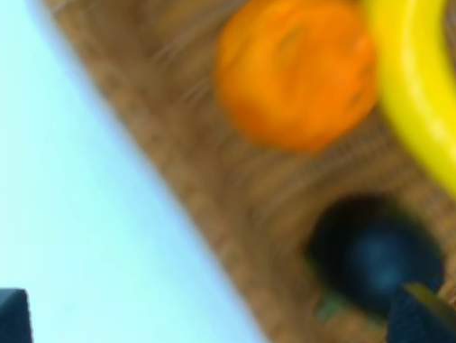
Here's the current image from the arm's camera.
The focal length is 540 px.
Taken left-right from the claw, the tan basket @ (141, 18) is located 30mm to the left.
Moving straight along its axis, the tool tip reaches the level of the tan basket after 182mm.
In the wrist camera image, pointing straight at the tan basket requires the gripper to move up.
